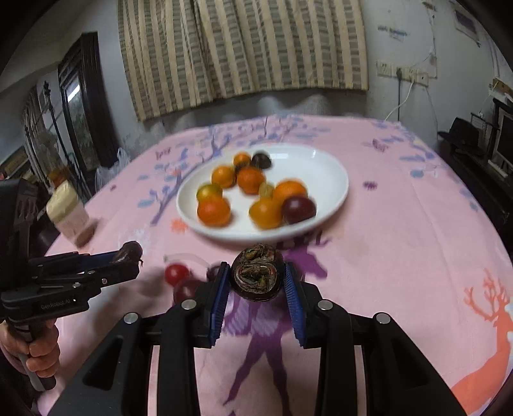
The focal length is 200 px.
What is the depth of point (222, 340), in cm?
14.9
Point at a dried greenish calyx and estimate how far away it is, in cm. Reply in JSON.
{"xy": [257, 272], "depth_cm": 11.0}
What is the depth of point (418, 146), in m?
0.339
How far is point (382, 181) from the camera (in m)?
0.274
